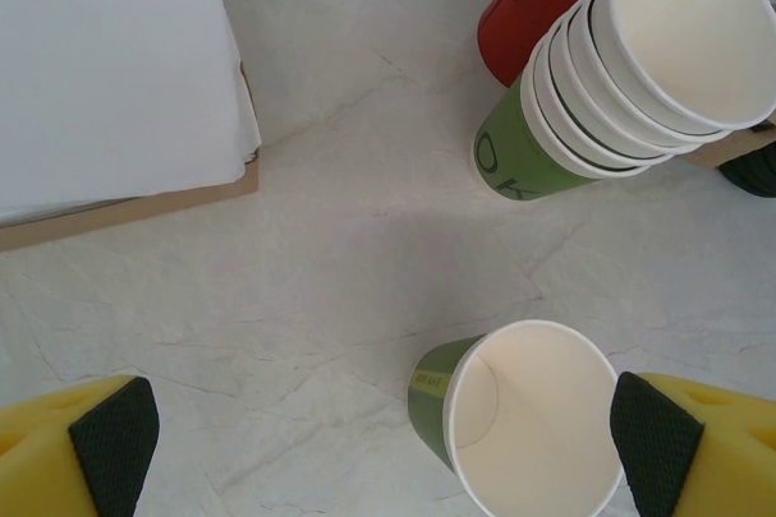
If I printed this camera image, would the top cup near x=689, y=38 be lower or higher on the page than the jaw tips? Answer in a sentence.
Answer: The top cup near x=689, y=38 is higher in the camera image.
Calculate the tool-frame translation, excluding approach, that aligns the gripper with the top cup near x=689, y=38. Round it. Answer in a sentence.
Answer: To center the top cup near x=689, y=38 on the tool axis, the gripper moves 0.15 meters right and 0.04 meters up.
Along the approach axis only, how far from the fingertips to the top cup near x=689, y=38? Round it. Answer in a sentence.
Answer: To be level with the top cup near x=689, y=38, the gripper must still advance 0.18 meters.
